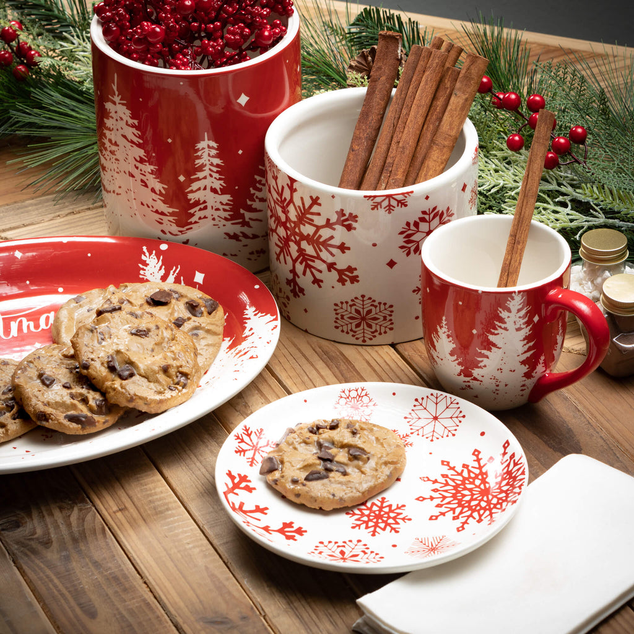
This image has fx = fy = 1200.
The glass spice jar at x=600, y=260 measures 1.2 in across.
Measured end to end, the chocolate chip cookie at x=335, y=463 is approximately 3.2 in.
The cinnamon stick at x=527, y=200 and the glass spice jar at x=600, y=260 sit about 3.0 in from each other.
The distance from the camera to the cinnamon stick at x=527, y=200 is 27.8 in.
